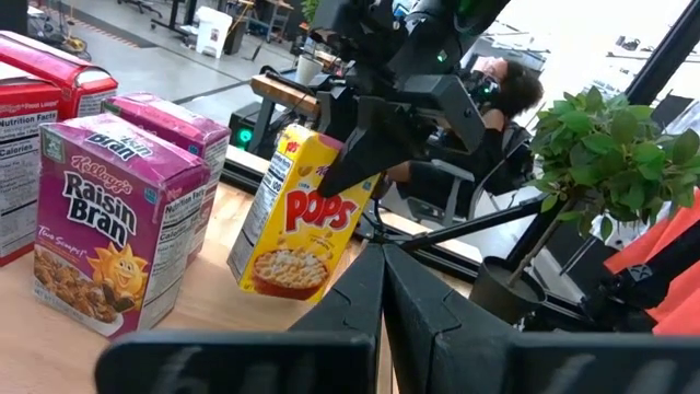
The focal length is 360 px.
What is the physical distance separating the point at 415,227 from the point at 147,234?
75.4 centimetres

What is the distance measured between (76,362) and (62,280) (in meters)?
0.048

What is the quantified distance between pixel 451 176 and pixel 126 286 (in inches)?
80.69

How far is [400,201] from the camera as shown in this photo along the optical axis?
2.271m

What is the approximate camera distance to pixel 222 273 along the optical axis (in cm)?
30.9

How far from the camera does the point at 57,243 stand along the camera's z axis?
200 millimetres

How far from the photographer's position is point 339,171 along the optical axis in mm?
259

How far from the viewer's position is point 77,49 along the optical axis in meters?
3.378

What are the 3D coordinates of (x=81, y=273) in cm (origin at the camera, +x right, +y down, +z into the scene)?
(-15.7, 4.2, 20.3)

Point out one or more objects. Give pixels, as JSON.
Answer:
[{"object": "person", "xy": [509, 81]}]

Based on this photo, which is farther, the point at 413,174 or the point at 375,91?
the point at 413,174

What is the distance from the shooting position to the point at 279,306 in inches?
11.84

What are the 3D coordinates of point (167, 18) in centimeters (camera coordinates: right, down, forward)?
(-280.3, -276.5, 533.4)

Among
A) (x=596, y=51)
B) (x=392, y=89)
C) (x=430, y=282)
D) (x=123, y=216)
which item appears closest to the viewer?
(x=430, y=282)

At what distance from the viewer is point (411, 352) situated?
7.2 cm

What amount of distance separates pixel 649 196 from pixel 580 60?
14.214ft

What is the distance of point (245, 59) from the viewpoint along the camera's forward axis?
5387 millimetres

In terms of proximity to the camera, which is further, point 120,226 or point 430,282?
point 120,226
